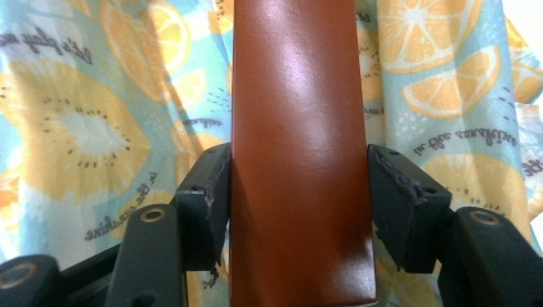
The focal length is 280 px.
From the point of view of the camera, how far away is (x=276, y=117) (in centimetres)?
9.4

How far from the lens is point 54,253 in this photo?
78 mm

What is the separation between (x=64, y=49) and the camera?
9.1 centimetres

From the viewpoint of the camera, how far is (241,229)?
0.086 metres

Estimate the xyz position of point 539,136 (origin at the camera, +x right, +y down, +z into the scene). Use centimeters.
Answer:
(10.5, -0.7, 10.9)

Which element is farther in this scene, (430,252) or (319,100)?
(319,100)

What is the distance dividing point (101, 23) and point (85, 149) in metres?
0.058

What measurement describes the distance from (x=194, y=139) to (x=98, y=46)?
0.061 m

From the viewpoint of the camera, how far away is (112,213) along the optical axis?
0.096m

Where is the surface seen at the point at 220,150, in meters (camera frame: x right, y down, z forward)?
(-0.017, -0.001, 0.093)

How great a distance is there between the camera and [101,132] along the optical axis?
9.4 centimetres

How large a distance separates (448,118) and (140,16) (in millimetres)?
159

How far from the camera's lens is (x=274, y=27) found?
0.333 feet

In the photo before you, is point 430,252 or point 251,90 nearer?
point 430,252

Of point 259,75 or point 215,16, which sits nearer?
point 259,75

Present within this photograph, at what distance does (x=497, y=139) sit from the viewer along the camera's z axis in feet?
0.299

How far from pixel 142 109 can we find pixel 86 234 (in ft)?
0.176

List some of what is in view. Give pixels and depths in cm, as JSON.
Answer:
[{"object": "box", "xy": [297, 95], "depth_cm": 9.6}]
